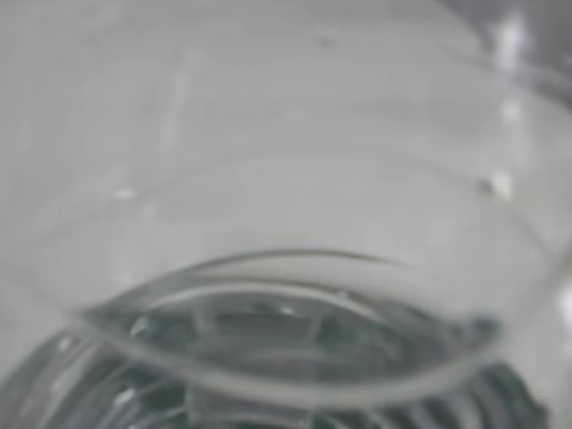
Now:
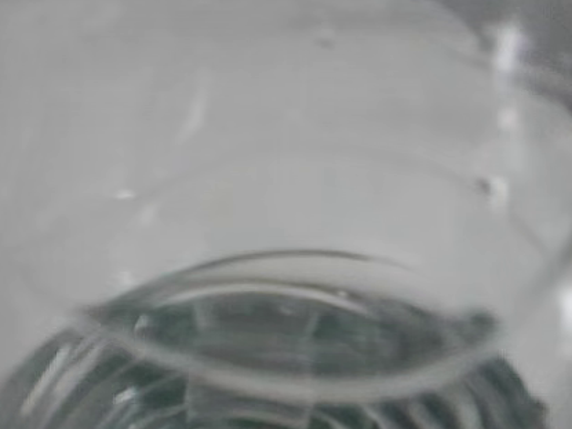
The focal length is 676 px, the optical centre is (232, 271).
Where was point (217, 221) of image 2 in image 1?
[215, 221]
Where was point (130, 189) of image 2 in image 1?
[128, 189]
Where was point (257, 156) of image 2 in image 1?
[255, 155]
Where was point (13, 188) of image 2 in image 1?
[11, 189]
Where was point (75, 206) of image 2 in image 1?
[73, 206]
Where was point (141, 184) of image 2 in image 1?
[139, 184]
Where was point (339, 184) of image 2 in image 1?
[337, 182]
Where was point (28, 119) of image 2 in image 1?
[26, 120]
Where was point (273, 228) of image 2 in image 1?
[271, 227]
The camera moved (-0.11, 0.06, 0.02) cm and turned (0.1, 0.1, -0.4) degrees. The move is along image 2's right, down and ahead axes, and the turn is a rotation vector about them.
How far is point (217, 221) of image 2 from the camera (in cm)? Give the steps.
In image 1: (215, 221)
Lens distortion: small
Corrected for the turn = (215, 221) rotated by (-0.1, -0.1, 0.4) degrees = (214, 222)
Parallax in x = 214 - 217 = -3 px, too small to triangulate
Depth ≈ 31.6 cm
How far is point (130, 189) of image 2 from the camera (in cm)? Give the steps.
In image 1: (128, 189)
Lens distortion: small
Corrected for the turn = (128, 189) rotated by (-0.1, -0.1, 0.4) degrees = (127, 189)
Parallax in x = 127 - 130 = -3 px, too small to triangulate
Depth ≈ 33.5 cm
